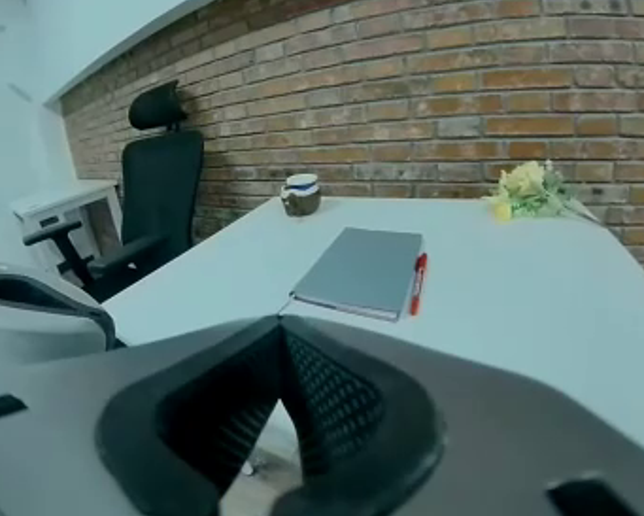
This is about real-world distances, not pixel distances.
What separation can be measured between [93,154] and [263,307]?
1967 mm

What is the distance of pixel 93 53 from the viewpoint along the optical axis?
2.904ft

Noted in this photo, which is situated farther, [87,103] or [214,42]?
[87,103]

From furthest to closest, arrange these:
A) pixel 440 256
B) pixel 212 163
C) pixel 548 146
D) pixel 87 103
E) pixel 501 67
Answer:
1. pixel 87 103
2. pixel 212 163
3. pixel 548 146
4. pixel 501 67
5. pixel 440 256

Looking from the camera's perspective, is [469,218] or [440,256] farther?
[469,218]

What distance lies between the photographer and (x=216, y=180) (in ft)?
3.613

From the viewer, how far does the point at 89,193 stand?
136.3 centimetres

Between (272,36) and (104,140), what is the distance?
4.518 feet

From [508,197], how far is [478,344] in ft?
1.263

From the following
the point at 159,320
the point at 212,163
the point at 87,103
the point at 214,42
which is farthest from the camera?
the point at 87,103

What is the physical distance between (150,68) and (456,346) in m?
1.464

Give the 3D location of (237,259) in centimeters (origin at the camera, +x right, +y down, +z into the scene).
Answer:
(-15.9, 0.7, 53.1)

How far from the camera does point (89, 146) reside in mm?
1485

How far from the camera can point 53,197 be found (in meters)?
1.289

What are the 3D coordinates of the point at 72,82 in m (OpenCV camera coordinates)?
(-1.520, -0.981, 1.120)

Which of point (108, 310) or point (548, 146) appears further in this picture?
point (548, 146)

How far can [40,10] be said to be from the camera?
0.905 metres

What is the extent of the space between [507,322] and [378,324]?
0.153 meters

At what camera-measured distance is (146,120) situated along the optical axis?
946 mm

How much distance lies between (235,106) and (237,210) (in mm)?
422

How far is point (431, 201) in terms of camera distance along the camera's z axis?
0.675 m

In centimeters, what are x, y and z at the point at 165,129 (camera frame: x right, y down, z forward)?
(-70.7, -55.3, 107.2)

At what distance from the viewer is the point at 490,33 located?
1.685ft
